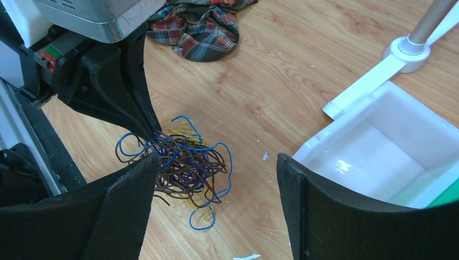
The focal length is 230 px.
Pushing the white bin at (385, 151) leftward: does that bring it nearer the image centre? Yes.
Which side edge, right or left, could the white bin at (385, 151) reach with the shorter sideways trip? Right.
